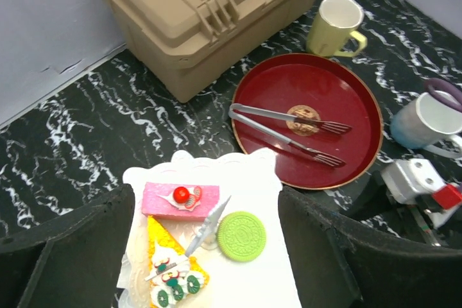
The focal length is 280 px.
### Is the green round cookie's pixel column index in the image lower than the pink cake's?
no

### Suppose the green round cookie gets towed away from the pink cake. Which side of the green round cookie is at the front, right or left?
right

